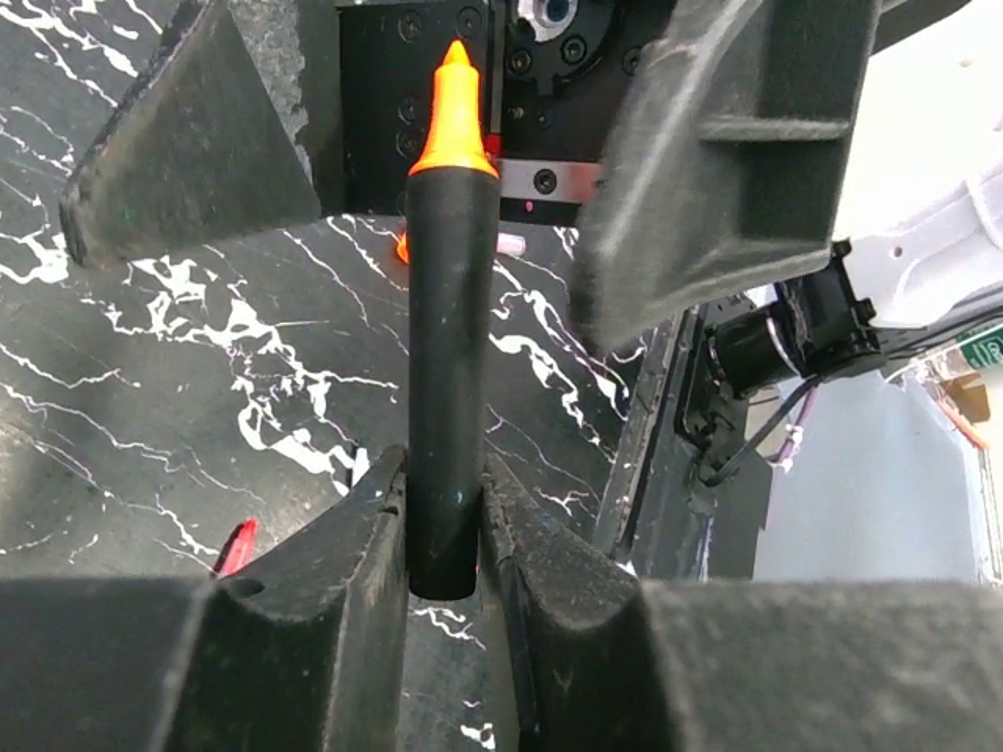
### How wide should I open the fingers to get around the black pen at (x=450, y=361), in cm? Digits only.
1.3

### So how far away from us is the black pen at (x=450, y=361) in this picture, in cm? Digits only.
11.5

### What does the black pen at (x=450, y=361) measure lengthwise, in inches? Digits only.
4.0

